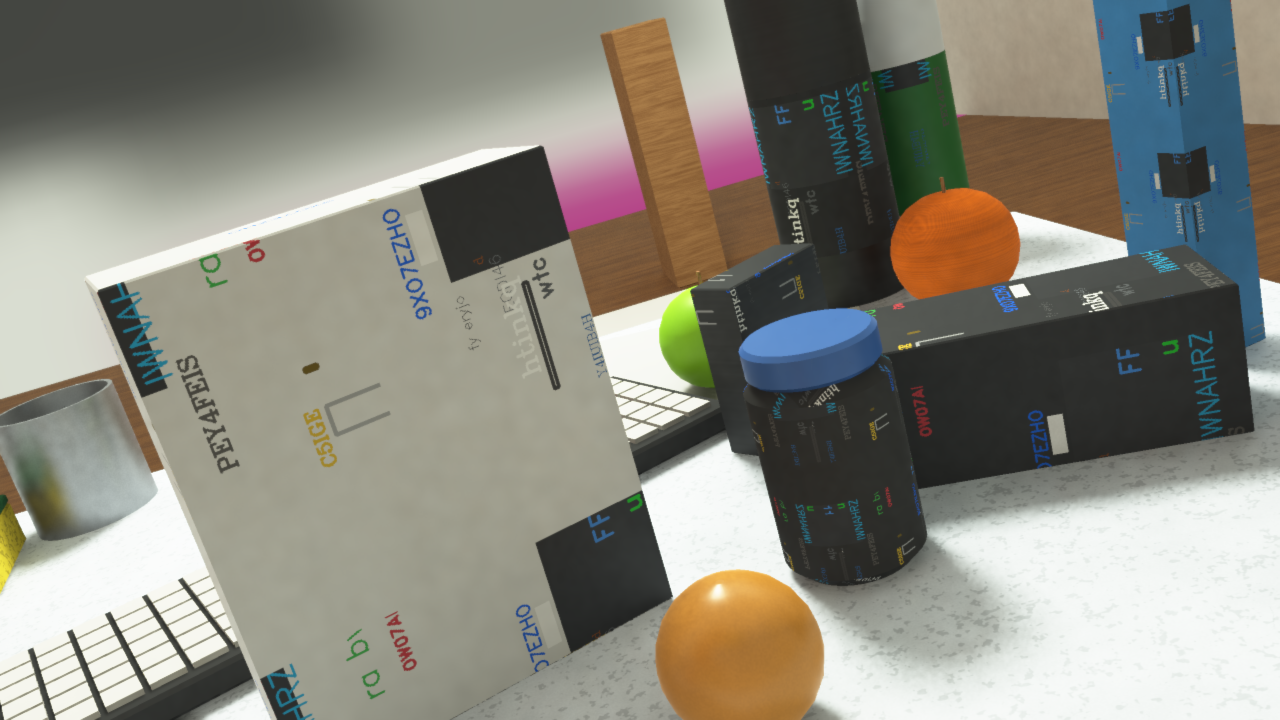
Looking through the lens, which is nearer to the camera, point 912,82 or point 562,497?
point 562,497

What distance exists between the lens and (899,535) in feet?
1.472

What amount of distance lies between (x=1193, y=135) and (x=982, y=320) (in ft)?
0.463

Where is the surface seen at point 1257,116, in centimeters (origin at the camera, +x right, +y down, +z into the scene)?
(203.9, -80.4, 373.4)

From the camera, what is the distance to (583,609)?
18.28 inches

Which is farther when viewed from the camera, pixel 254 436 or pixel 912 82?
pixel 912 82

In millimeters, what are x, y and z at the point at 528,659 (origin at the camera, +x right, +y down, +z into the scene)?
(-45, 120, 455)

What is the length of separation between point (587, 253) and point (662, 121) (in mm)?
1185

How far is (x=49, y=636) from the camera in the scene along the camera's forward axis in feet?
2.056

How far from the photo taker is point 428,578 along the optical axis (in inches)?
16.87

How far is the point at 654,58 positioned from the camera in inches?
137.59

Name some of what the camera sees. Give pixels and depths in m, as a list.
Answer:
- ball (739, 650): 0.353 m
- box (393, 439): 0.414 m

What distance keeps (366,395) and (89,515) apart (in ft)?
1.563

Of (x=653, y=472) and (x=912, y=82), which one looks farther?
(x=912, y=82)

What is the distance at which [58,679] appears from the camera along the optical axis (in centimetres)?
52.6

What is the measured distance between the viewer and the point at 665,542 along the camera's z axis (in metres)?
0.538

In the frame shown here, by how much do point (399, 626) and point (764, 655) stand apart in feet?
0.486

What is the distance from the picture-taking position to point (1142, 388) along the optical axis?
490 millimetres
